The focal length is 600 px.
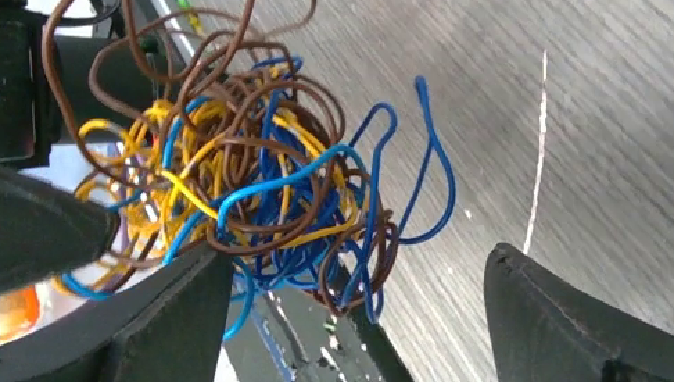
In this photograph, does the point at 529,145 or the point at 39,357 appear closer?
the point at 39,357

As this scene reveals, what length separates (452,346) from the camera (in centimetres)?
22.0

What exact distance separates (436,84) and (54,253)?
0.135 meters

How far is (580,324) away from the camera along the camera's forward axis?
0.292 ft

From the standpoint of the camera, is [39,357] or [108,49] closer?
[39,357]

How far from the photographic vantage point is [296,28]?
27.1 centimetres

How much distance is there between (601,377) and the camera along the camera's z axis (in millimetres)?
75

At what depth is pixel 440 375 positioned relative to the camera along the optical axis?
0.226m

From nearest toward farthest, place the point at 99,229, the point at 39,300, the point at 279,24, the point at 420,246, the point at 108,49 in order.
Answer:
the point at 99,229 < the point at 420,246 < the point at 279,24 < the point at 108,49 < the point at 39,300

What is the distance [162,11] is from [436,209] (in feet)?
0.786

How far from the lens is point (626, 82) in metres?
0.162

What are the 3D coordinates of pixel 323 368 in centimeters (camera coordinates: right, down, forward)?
(-0.6, 8.2, 28.1)

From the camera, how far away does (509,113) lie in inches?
7.55

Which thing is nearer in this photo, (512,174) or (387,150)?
(512,174)

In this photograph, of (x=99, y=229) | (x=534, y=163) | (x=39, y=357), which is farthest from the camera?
(x=534, y=163)

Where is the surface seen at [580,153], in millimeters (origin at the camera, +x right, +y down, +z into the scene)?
(72, -11, 174)

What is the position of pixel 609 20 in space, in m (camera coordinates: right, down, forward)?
(0.077, -0.048, 0.164)

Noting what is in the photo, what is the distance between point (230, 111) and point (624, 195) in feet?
0.364

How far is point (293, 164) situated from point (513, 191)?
0.080 m

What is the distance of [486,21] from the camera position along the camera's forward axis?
0.195 meters

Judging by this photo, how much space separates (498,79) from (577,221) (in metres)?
0.052

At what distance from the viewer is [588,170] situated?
17.3cm
